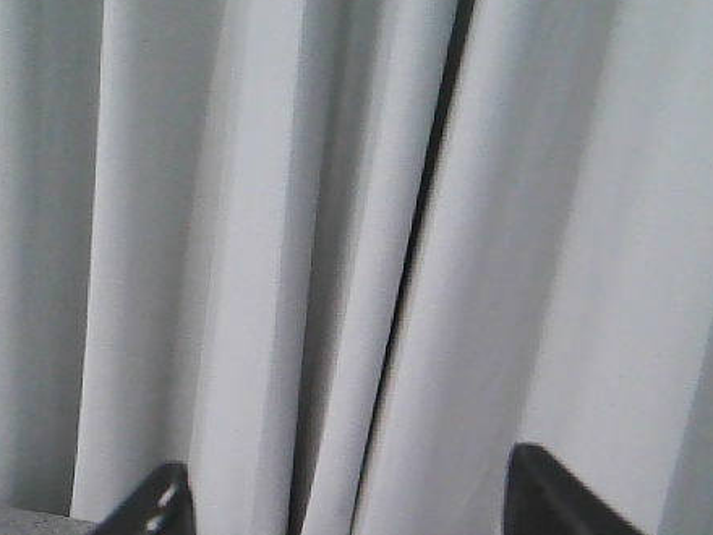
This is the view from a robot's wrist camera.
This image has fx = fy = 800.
does the spot at [627, 532] sit further than 10 centimetres away from the lens
True or false? false
Could you estimate how far the spot at [370, 295] is from the camera? [cm] No need to be exact. ~62 centimetres
dist the spot at [355, 281] to the spot at [556, 12]? [cm] No need to be exact. ~25 centimetres
Is the spot at [556, 12] more than 26 centimetres from where the picture was taken? True or false? true
Where along the depth axis is the spot at [156, 346], counting from the camera? [cm] No need to be exact. ~67 centimetres
Work out how far the spot at [355, 281] is from the camera's viewpoint. [cm] No need to be exact. ~62 centimetres
Where along the depth axis is the spot at [329, 132], counting from the camera? [cm] No need to be exact. ~62 centimetres
